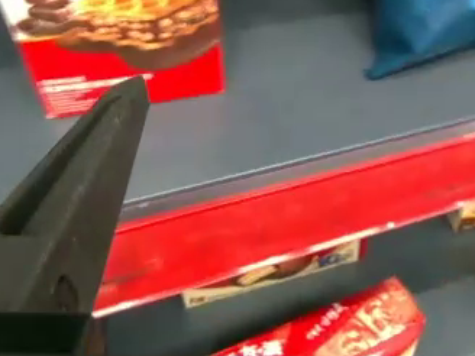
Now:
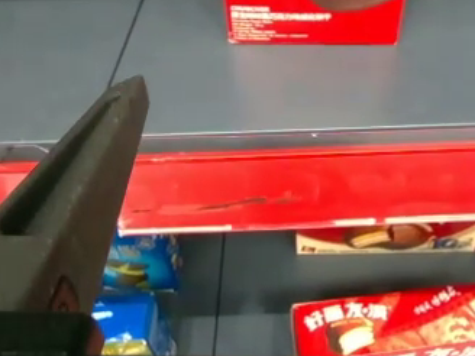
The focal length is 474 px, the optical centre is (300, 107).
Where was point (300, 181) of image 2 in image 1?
[141, 252]
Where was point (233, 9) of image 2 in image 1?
[44, 84]
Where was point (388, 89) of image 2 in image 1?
[219, 138]
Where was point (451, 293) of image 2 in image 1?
[338, 309]
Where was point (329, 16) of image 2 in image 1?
[150, 75]
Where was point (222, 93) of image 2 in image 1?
hidden
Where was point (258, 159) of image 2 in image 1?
hidden
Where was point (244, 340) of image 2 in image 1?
out of view
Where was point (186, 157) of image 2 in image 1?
hidden
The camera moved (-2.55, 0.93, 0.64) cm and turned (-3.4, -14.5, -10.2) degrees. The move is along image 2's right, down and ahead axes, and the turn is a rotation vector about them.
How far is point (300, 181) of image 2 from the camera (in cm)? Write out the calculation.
Same point in image 1: (141, 252)
Lens distortion: small
Without the rotation = (141, 252) rotated by (3.4, 14.5, 10.2) degrees = (248, 197)
Disparity in x = 248 − 300 = -52 px
Pixels from centre = 248 − 300 = -52 px
Depth = (focal length × move right − pixels from centre × move ahead) ÷ disparity = (474 × (-2.55) − (-52) × 0.64) ÷ (-52) = (-1208.7 − (-33.28)) ÷ (-52) = -1175.42 ÷ (-52) = 22.6 cm
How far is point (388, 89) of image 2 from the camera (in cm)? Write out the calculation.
Same point in image 1: (219, 138)
Lens distortion: small
Without the rotation = (219, 138) rotated by (3.4, 14.5, 10.2) degrees = (338, 106)
Disparity in x = 338 − 388 = -50 px
Pixels from centre = 338 − 300 = 38 px
Depth = (focal length × move right − pixels from centre × move ahead) ÷ disparity = (474 × (-2.55) − 38 × 0.64) ÷ (-50) = (-1208.7 − 24.32) ÷ (-50) = -1233.02 ÷ (-50) = 24.7 cm
